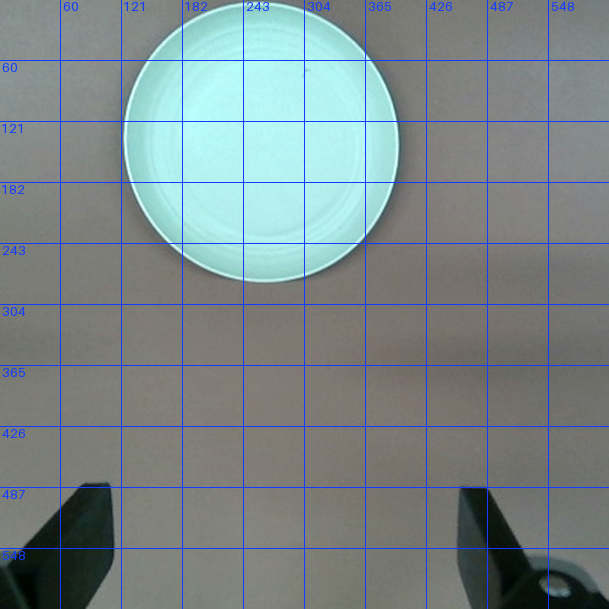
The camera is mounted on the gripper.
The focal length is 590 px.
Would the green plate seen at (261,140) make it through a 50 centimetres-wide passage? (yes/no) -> yes
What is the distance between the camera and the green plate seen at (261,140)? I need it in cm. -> 50.4 centimetres
